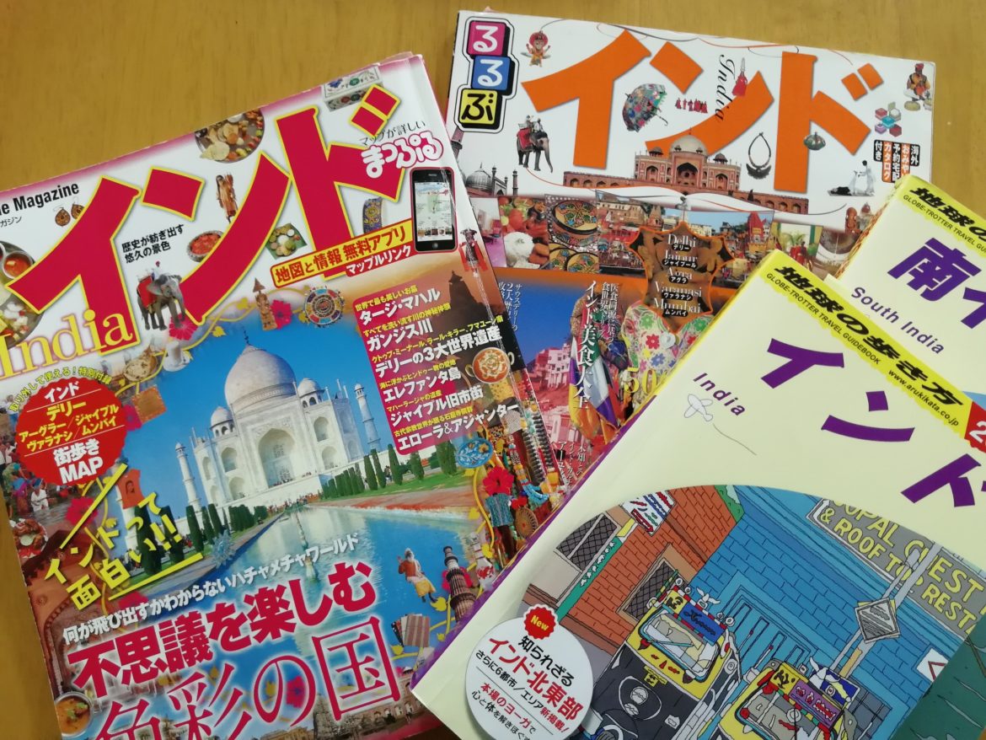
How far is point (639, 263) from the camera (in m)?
0.316
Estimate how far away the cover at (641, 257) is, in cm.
32.0
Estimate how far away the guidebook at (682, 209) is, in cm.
32.0
